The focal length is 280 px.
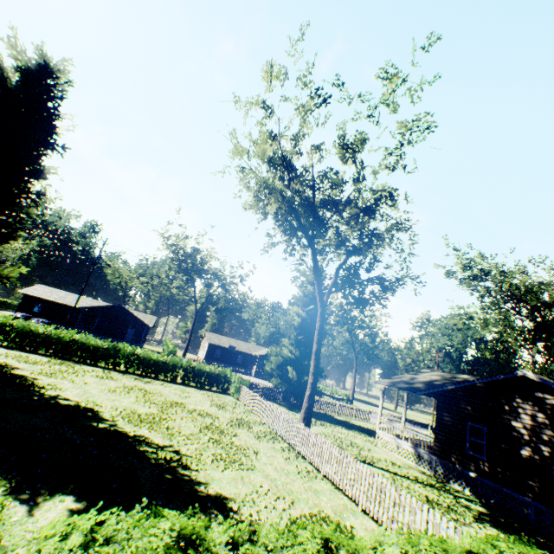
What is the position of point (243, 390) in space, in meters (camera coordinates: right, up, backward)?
(-2.95, -10.06, -24.48)

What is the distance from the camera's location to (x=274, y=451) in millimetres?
13500

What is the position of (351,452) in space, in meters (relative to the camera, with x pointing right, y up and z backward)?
(4.59, -10.87, -17.17)

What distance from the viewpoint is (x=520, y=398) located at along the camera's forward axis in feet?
46.5

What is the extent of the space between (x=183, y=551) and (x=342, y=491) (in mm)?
9602

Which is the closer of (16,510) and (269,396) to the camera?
(16,510)

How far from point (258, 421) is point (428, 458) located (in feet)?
36.0

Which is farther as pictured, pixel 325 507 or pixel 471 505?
pixel 471 505

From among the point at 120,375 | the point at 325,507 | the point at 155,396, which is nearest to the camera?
the point at 325,507

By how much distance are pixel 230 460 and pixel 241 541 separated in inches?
320

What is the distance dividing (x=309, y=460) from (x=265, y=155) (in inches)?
705

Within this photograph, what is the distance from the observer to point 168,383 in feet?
80.3

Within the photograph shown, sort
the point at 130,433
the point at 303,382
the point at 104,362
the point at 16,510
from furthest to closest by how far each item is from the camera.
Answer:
the point at 303,382
the point at 104,362
the point at 130,433
the point at 16,510

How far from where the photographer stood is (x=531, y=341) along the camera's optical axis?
35.5 m

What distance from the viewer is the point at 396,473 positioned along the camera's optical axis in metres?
15.3

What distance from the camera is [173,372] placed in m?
26.0

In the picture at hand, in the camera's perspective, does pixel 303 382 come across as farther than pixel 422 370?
Yes

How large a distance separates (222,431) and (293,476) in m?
4.74

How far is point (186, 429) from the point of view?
13.3m

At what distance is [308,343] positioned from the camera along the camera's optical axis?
1232 inches

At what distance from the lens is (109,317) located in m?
50.7

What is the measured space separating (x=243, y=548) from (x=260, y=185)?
66.6ft

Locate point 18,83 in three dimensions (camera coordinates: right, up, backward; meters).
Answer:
(-16.05, 12.02, -17.20)
